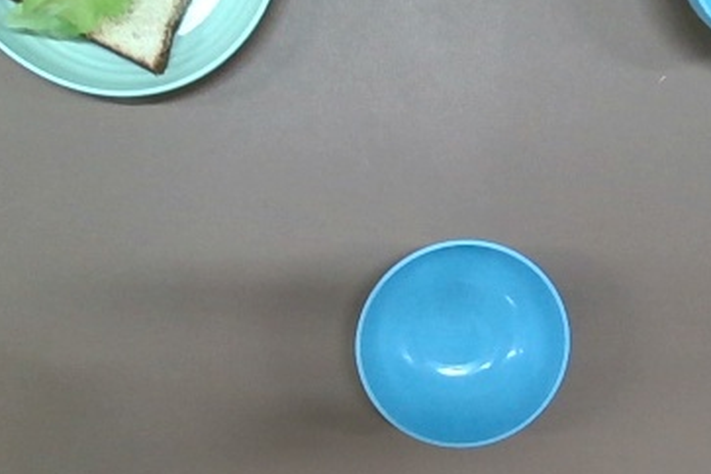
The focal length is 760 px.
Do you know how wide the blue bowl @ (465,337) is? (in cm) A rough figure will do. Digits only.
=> 14
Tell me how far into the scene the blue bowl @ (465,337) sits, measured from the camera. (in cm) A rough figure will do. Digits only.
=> 52
